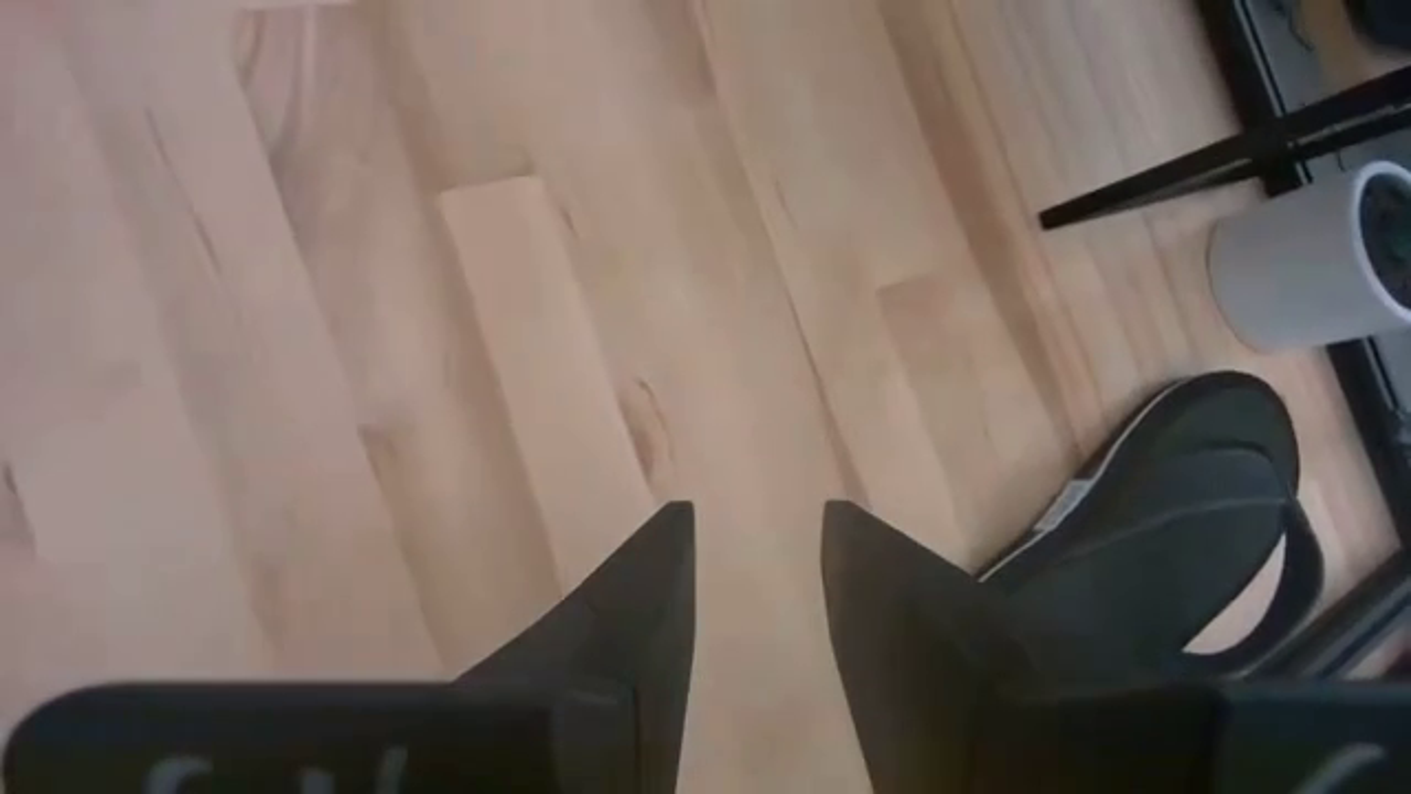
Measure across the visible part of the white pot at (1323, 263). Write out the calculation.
True size ≈ 9.4 cm
Opposite edges: (1309, 184), (1309, 347)
Apparent size = 347 − 184 = 163 px
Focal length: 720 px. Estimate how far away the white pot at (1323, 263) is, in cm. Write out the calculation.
Depth = focal length × true size ÷ apparent size = 720 × 9.4 ÷ 163 = 41.5 cm
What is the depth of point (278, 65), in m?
0.258
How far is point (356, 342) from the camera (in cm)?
25.3
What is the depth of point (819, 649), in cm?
30.1
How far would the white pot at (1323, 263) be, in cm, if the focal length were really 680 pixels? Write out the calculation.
Depth = focal length × true size ÷ apparent size = 680 × 9.4 ÷ 163 = 39.2 cm
